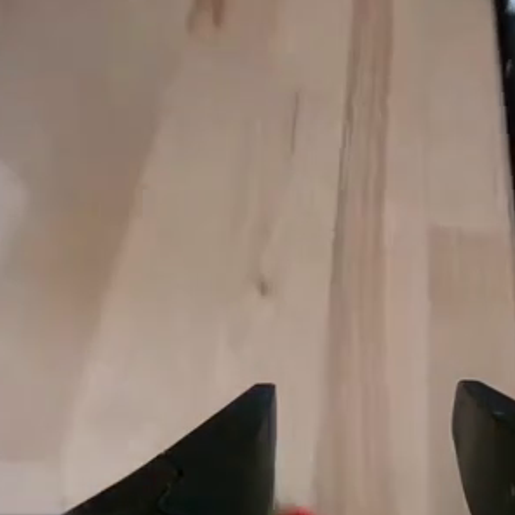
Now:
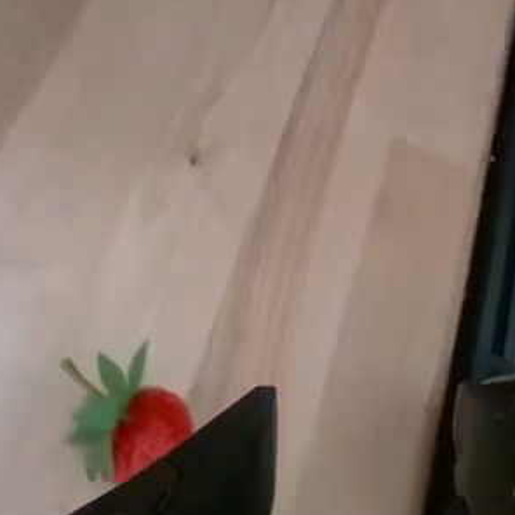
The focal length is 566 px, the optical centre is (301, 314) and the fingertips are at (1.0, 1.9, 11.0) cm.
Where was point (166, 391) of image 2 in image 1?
[298, 511]
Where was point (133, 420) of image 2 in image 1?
out of view
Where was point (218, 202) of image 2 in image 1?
[293, 320]
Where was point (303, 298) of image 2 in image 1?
[389, 394]
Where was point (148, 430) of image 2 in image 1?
out of view
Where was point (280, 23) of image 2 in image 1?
[305, 146]
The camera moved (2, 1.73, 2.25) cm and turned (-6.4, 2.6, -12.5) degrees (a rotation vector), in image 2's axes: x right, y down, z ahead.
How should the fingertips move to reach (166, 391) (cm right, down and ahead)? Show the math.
Match in image 1: (298, 511)
Lens distortion: small
Without the rotation = (298, 511) rotated by (6.4, -2.6, 12.5) degrees = (238, 436)
Shift in x = 238 − 166 = 72 px
Pixels from centre = 238 − 301 = -63 px
Depth = (focal length × move right − pixels from centre × move ahead) ÷ shift = (566 × 2 − (-63) × 2.25) ÷ 72 = (1132 − (-141.75)) ÷ 72 = 1273.75 ÷ 72 = 17.7 cm
Right of the camera = (x − centre x) × depth ÷ focal length = (166 − 301) × 17.7 ÷ 566 = -4.2 cm
Down from the camera = (y − centre y) × depth ÷ focal length = (391 − 314) × 17.7 ÷ 566 = 2.4 cm
Offset = (right, down, depth) − fingertips = (-4.2, 2.4, 17.7) − (1.0, 1.9, 11.0) = (-5.2, 0.5, 6.7) cm
Between the fingers? no
